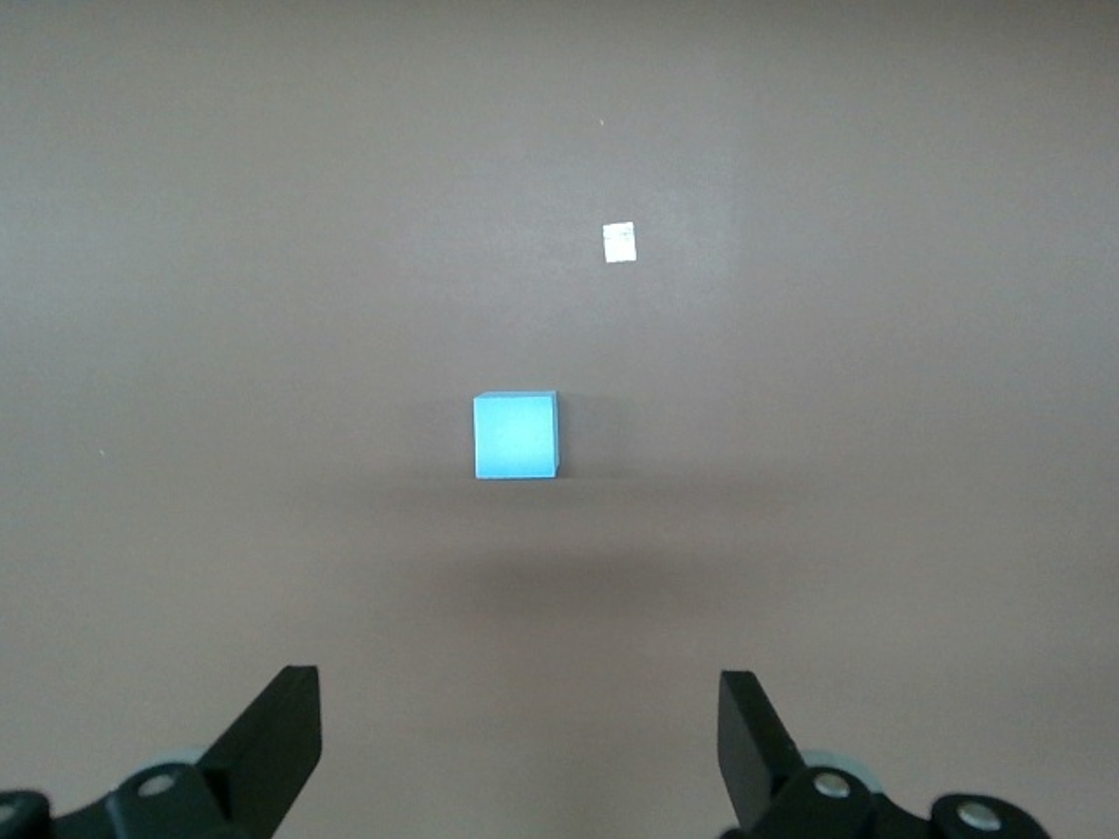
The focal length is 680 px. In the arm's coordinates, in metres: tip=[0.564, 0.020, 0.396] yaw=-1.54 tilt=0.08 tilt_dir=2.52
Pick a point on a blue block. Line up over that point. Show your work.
Blue block: at (514, 423)
Where the gripper would land: (576, 429)
Offset right in the image ≈ -0.043 m
Offset up in the image ≈ 0.014 m
Image right, in the arm's axes = (cos(yaw), sin(yaw)) = (cos(-1.54), sin(-1.54)) = (0.031, -1.000)
Image up, in the arm's axes = (-sin(yaw), cos(yaw)) = (1.000, 0.031)
Move = offset right × image right + offset up × image up = -0.043 × (0.031, -1.000) + 0.014 × (1.000, 0.031) = (0.013, 0.043) m
New position = tip + move = (0.564, 0.020) + (0.013, 0.043) = (0.577, 0.063) m
Length of the move = √(0.013² + 0.043²) = 0.045 m
Lined up before the move (within 0.02 m)? 0.045 ≥ 0.02, so no
